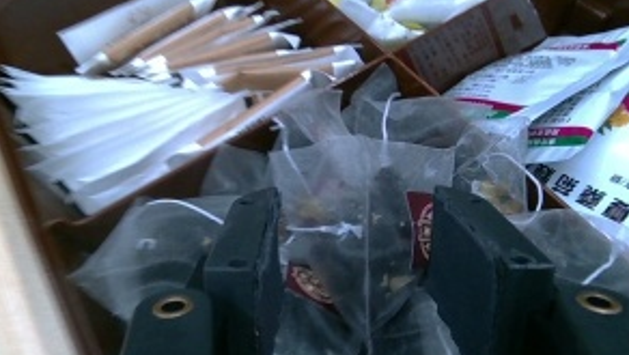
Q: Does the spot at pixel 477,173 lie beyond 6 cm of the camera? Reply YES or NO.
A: YES
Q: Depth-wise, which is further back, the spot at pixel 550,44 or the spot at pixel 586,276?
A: the spot at pixel 550,44
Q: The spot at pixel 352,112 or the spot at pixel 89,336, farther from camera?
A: the spot at pixel 352,112
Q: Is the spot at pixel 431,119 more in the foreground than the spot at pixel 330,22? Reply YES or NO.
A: YES
